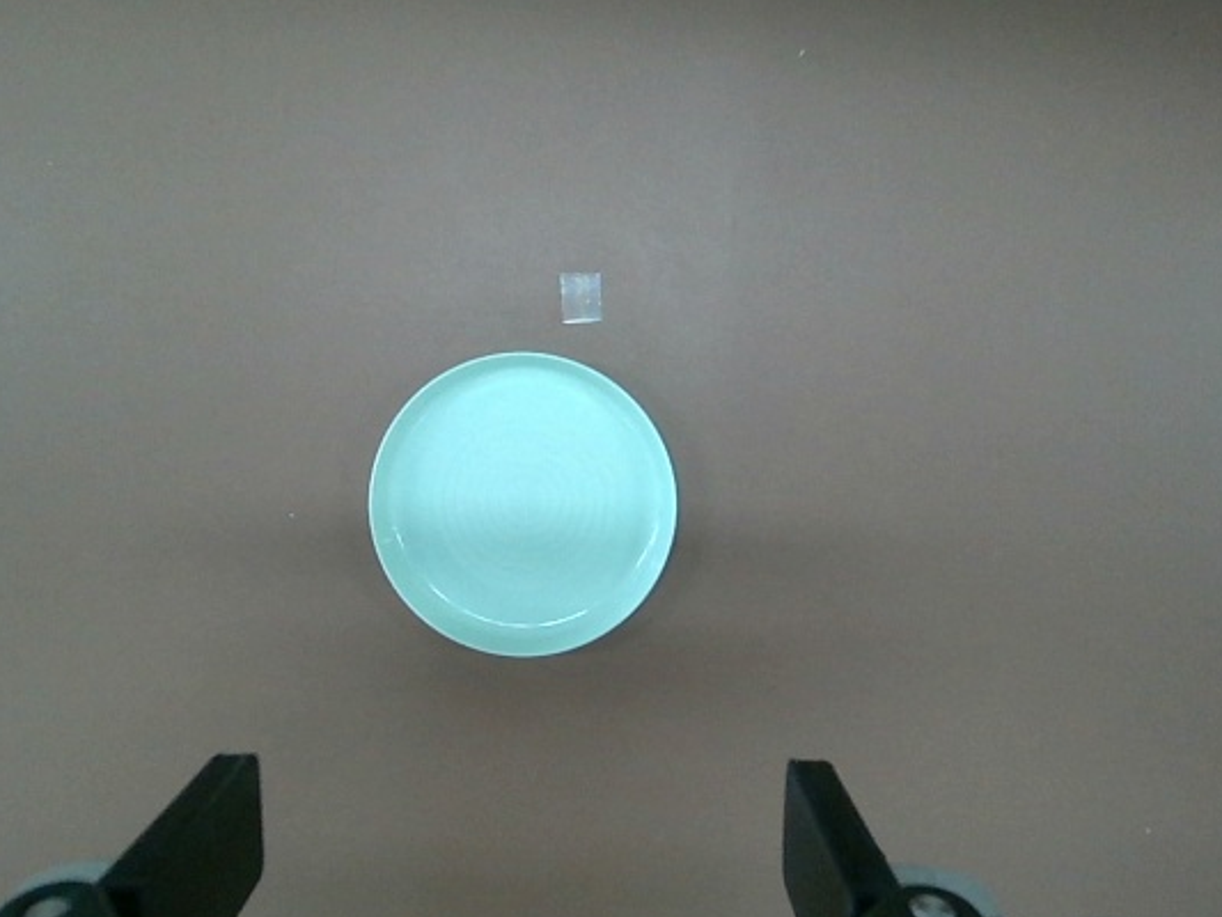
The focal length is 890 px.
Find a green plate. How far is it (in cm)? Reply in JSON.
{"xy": [521, 512], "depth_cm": 55.1}
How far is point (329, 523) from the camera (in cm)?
55.4
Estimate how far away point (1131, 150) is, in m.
0.532
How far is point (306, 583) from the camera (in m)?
0.557
